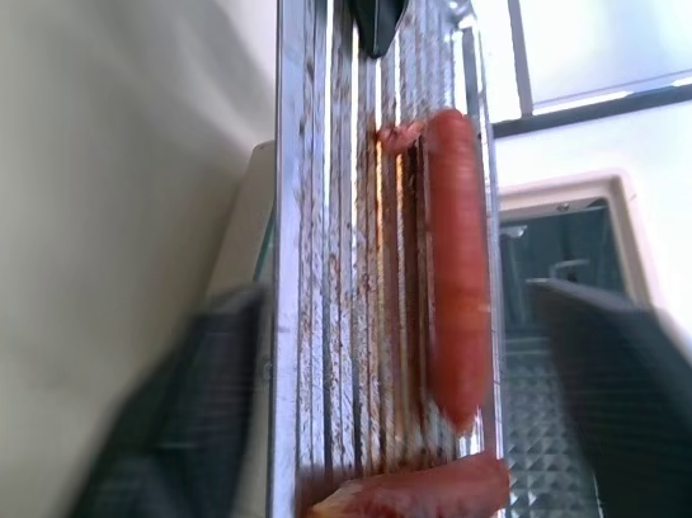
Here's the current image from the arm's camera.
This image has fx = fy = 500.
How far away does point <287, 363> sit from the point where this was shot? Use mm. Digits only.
103
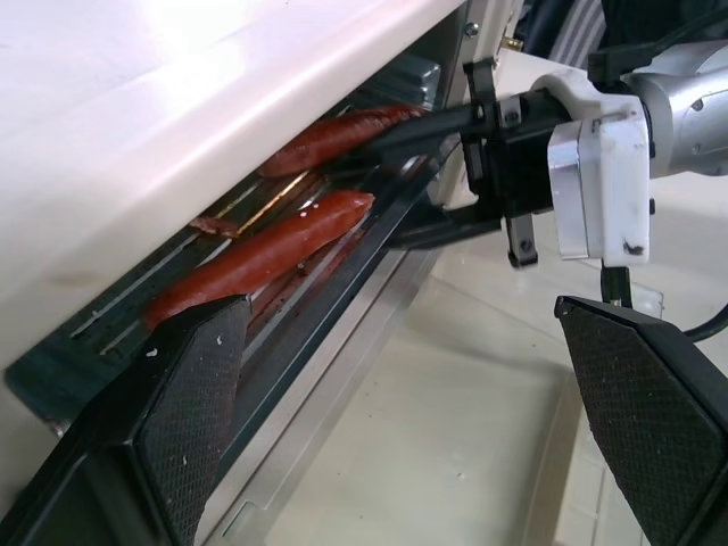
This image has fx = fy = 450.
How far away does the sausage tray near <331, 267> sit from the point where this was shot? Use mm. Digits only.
182
